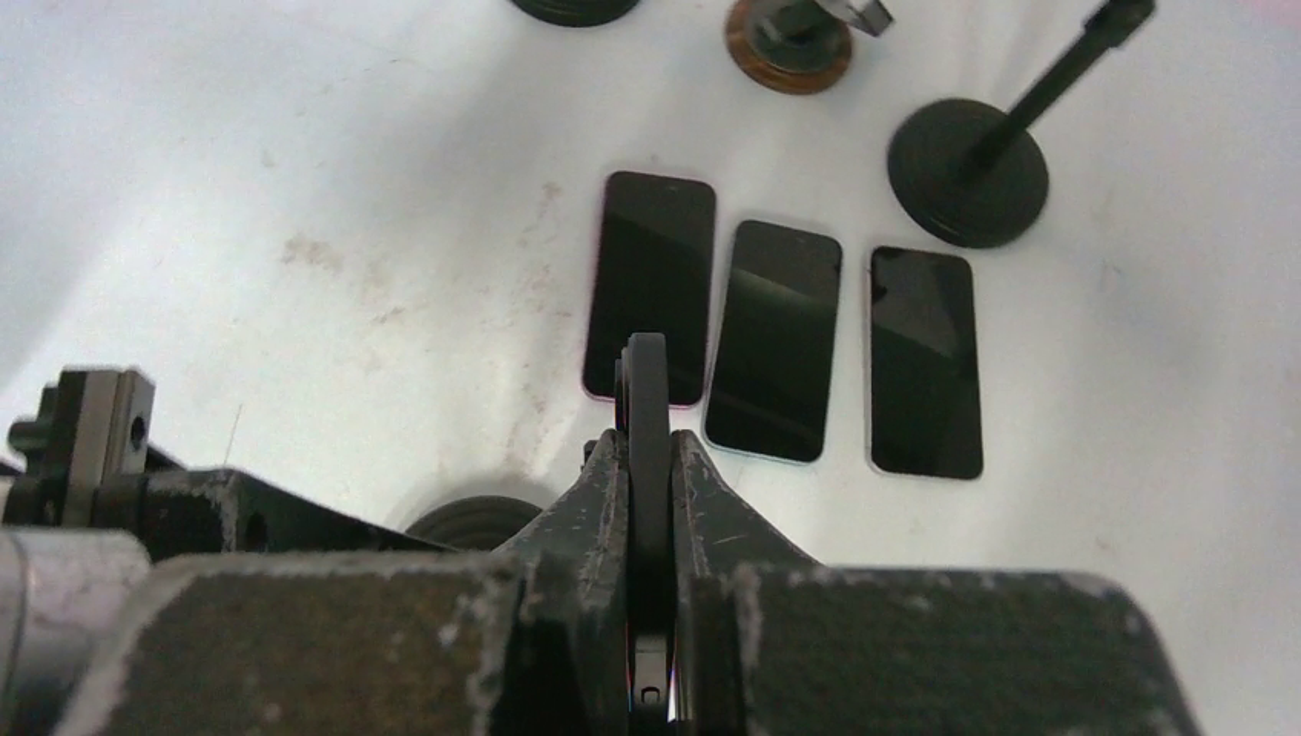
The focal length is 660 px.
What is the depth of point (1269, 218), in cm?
48.4
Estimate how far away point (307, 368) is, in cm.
35.9
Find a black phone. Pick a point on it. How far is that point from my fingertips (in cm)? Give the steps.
Where the fingertips would meet: at (652, 448), depth ≈ 14.9 cm
Black phone: at (928, 443), depth ≈ 38.6 cm
Forward = object depth − fingertip depth = 38.6 − 14.9 = 23.7 cm
Right of the fingertips ≈ 16.1 cm
Down from the fingertips ≈ 2.6 cm
Total distance = √(forward² + right² + down²) = √(23.7² + 16.1² + 2.6²) = 28.8 cm
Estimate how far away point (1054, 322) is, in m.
0.43
